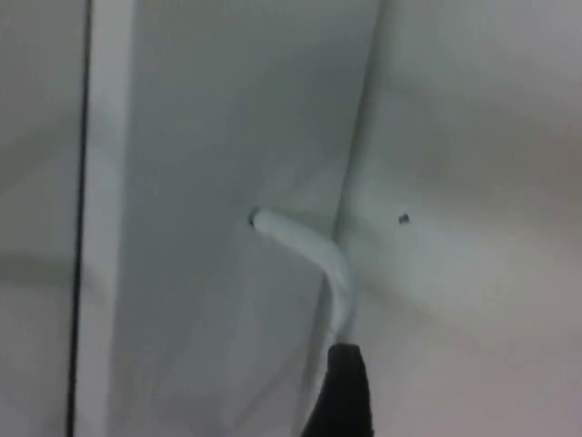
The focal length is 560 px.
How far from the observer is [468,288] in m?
0.160

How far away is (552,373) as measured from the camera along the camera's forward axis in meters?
0.149

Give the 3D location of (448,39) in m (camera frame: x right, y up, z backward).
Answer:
(0.042, 0.052, -0.155)

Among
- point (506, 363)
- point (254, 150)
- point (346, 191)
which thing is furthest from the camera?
point (346, 191)

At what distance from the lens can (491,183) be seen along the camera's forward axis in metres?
0.152

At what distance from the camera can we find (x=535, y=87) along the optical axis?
14.2cm

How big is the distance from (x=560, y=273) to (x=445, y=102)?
0.055 metres

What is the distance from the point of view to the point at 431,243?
0.166 metres

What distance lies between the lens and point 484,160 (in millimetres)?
153

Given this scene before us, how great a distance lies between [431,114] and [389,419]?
9.8 cm

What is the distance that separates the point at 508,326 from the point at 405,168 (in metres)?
0.053

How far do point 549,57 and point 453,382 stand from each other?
9.4 cm

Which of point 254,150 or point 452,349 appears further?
point 452,349

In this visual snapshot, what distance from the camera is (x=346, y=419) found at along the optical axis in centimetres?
8.7

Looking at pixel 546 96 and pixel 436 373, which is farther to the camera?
pixel 436 373

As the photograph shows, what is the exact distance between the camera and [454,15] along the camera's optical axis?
0.153m

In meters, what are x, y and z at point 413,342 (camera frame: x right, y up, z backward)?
(0.037, -0.036, -0.174)
